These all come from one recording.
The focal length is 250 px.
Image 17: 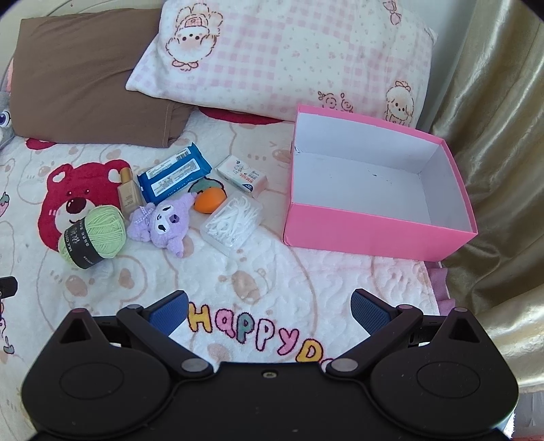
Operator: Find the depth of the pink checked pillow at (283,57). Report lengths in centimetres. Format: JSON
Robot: {"estimate_cm": 41.3}
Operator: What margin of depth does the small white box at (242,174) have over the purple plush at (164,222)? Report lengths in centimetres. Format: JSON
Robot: {"estimate_cm": 6.8}
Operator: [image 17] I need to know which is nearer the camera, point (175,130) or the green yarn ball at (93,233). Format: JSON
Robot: {"estimate": "green yarn ball at (93,233)"}
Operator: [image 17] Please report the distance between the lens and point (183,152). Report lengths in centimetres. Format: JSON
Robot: {"estimate_cm": 42.8}
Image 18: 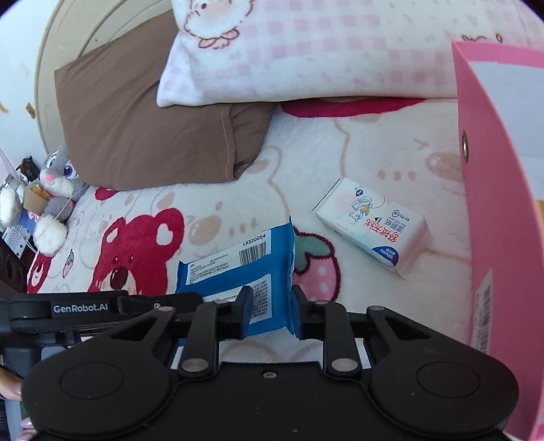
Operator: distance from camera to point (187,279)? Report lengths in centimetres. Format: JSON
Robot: {"estimate_cm": 20.7}
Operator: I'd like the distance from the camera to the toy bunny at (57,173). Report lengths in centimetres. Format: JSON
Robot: {"estimate_cm": 55.7}
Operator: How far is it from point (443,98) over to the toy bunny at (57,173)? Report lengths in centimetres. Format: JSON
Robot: {"estimate_cm": 91.7}
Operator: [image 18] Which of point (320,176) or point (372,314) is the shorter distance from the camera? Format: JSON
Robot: {"estimate": "point (372,314)"}
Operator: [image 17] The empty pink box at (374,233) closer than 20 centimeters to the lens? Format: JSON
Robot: {"estimate": false}
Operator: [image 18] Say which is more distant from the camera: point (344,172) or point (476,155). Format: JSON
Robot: {"estimate": "point (344,172)"}
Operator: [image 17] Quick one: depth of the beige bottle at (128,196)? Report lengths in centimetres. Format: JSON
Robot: {"estimate_cm": 37.9}
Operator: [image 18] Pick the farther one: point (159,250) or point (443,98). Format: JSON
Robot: {"estimate": "point (159,250)"}
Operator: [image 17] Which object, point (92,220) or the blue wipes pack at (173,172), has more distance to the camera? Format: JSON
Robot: {"estimate": "blue wipes pack at (173,172)"}
